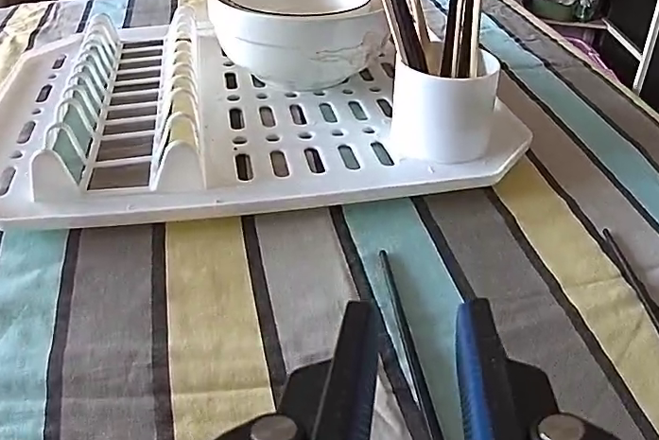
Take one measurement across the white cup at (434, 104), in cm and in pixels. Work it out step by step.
True size ≈ 6.0 cm
Edge pixels: (392, 99), (493, 111)
Size in the image = √((493 - 392)² + (111 - 99)²) = 102 px
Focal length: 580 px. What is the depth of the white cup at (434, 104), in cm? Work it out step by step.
Distance = focal length · true size / size in the image = 580 · 6.0 / 102 = 34.1 cm
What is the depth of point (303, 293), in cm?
26.1
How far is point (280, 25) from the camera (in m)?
0.351
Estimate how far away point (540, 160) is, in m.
0.390
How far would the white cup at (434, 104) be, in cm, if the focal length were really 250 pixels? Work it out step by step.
Distance = focal length · true size / size in the image = 250 · 6.0 / 102 = 14.7 cm
